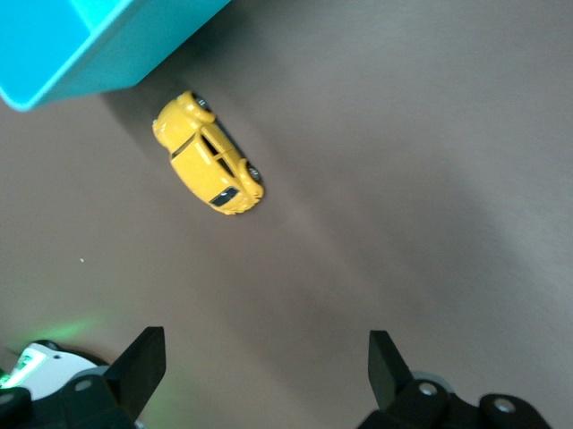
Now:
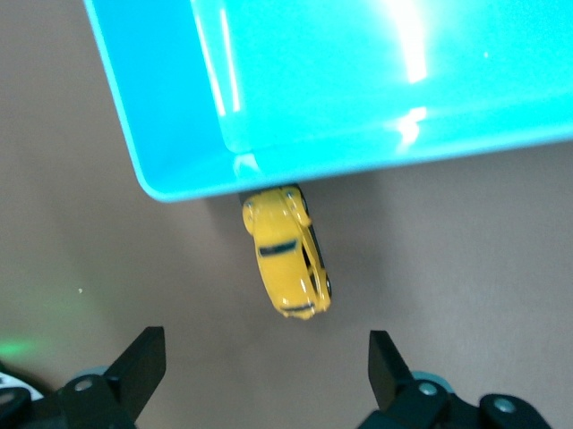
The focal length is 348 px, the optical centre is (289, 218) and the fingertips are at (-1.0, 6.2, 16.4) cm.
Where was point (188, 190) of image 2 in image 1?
[42, 87]
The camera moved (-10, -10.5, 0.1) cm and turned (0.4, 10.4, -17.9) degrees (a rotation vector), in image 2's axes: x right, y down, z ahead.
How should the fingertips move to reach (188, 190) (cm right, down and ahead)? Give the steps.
Same point in image 1: (42, 87)
Lens distortion: small
Corrected for the turn = (42, 87) rotated by (-0.4, -10.4, 17.9) degrees = (-2, -20)
Shift in y = -20 - 190 = -210 px
Pixels from centre = -20 - 218 = -238 px
Depth = (focal length * move down - pixels from centre * move ahead) / shift = (348 * (-10.5) - (-238) * 0.1) / (-210) = (-3654 - (-23.8)) / (-210) = -3630.2 / (-210) = 17.3 cm
Right of the camera = (x - centre x) * depth / focal length = (188 - 289) * 17.3 / 348 = -5.0 cm
Down from the camera = (y - centre y) * depth / focal length = (190 - 218) * 17.3 / 348 = -1.4 cm
Offset = (right, down, depth) - fingertips = (-5.0, -1.4, 17.3) - (-1.0, 6.2, 16.4) = (-4.0, -7.6, 0.9) cm
Between the fingers? no
